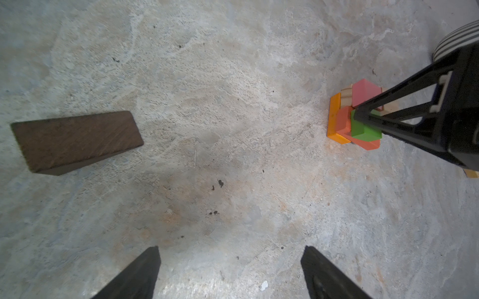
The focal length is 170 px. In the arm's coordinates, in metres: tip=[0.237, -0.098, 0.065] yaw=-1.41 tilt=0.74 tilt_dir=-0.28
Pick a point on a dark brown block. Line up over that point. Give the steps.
Dark brown block: pixel (62, 144)
Where the gripper would land: (204, 232)
Gap right in the picture ≈ -0.099 m
Gap up in the picture ≈ 0.063 m
Picture right, in the arm's axes = (cos(yaw), sin(yaw)) = (cos(-1.41), sin(-1.41)) = (0.160, -0.987)
Picture up, in the arm's axes = (-sin(yaw), cos(yaw)) = (0.987, 0.160)
Move = gap right × picture right + gap up × picture up = -0.099 × (0.160, -0.987) + 0.063 × (0.987, 0.160) = (0.046, 0.108) m
Goal = tip + move = (0.237, -0.098) + (0.046, 0.108) = (0.283, 0.010) m
Length of the move = √(0.046² + 0.108²) = 0.117 m
Lined up before moving (within 0.02 m)? 0.117 ≥ 0.02, so no
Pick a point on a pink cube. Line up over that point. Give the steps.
Pink cube: pixel (366, 89)
Where the gripper would land: (204, 232)
Gap right in the picture ≈ 0.176 m
Gap up in the picture ≈ 0.142 m
Picture right, in the arm's axes = (cos(yaw), sin(yaw)) = (cos(-1.41), sin(-1.41)) = (0.160, -0.987)
Picture up, in the arm's axes = (-sin(yaw), cos(yaw)) = (0.987, 0.160)
Move = gap right × picture right + gap up × picture up = 0.176 × (0.160, -0.987) + 0.142 × (0.987, 0.160) = (0.168, -0.151) m
Goal = tip + move = (0.237, -0.098) + (0.168, -0.151) = (0.405, -0.249) m
Length of the move = √(0.168² + (-0.151)²) = 0.226 m
Lined up before moving (within 0.02 m)? 0.226 ≥ 0.02, so no
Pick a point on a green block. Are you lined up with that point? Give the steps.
Green block: pixel (363, 132)
Where the gripper would land: (204, 232)
Gap right in the picture ≈ 0.167 m
Gap up in the picture ≈ 0.093 m
Picture right, in the arm's axes = (cos(yaw), sin(yaw)) = (cos(-1.41), sin(-1.41)) = (0.160, -0.987)
Picture up, in the arm's axes = (-sin(yaw), cos(yaw)) = (0.987, 0.160)
Move = gap right × picture right + gap up × picture up = 0.167 × (0.160, -0.987) + 0.093 × (0.987, 0.160) = (0.119, -0.150) m
Goal = tip + move = (0.237, -0.098) + (0.119, -0.150) = (0.356, -0.248) m
Length of the move = √(0.119² + (-0.150)²) = 0.191 m
Lined up (within 0.02 m)? 0.191 ≥ 0.02, so no
